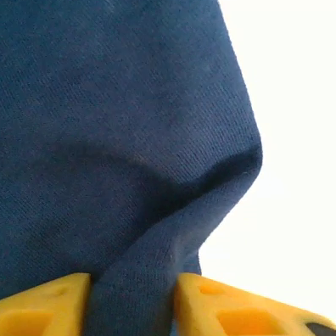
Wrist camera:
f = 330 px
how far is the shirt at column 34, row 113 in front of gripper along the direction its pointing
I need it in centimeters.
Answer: 1.3
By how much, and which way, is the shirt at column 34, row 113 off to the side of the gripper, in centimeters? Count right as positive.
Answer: -2.5
